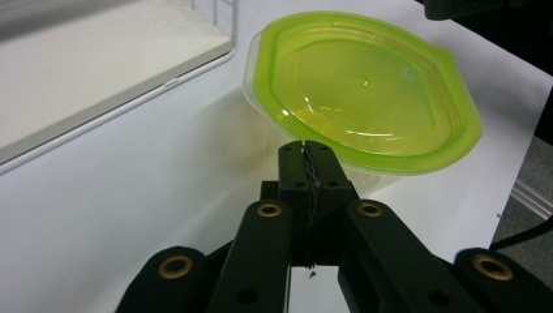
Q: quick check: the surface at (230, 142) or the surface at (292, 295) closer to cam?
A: the surface at (292, 295)
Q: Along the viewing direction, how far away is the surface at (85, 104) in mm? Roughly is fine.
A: approximately 155 mm
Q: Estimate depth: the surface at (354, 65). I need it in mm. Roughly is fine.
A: approximately 160 mm
